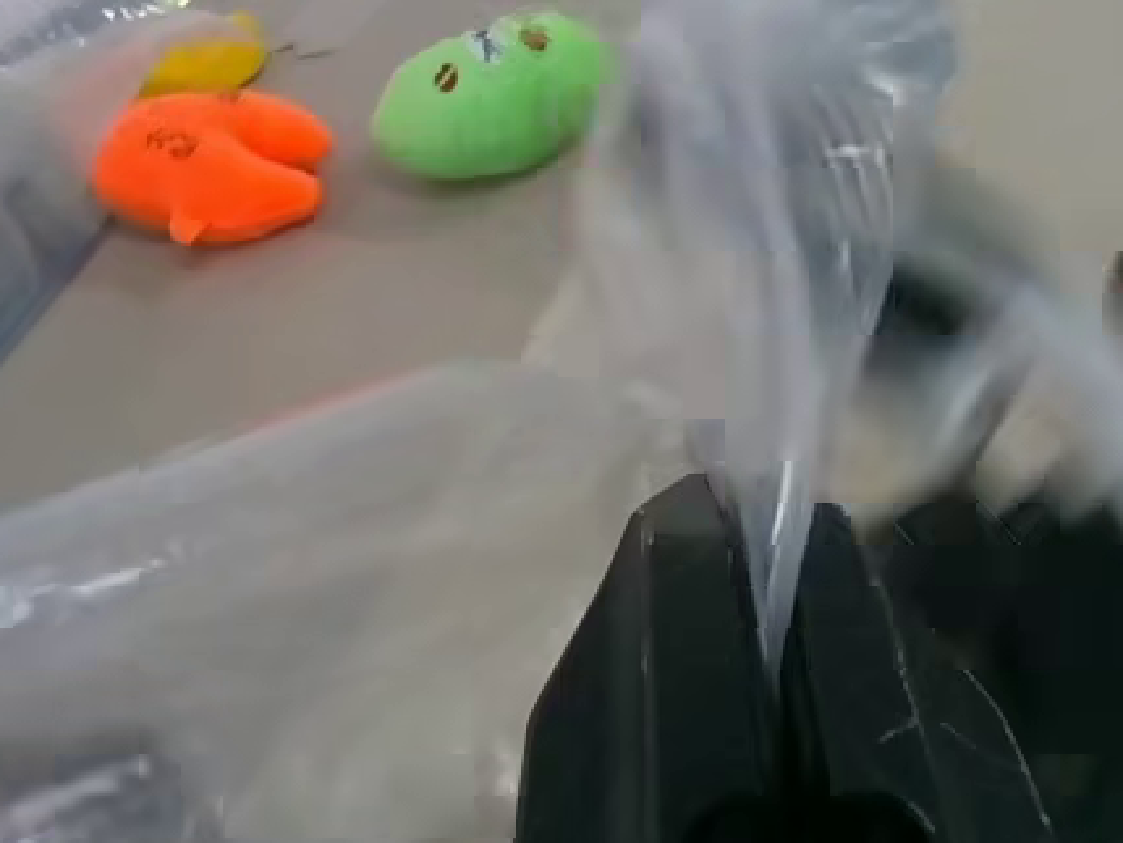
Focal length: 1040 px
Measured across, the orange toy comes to 8.9 centimeters.
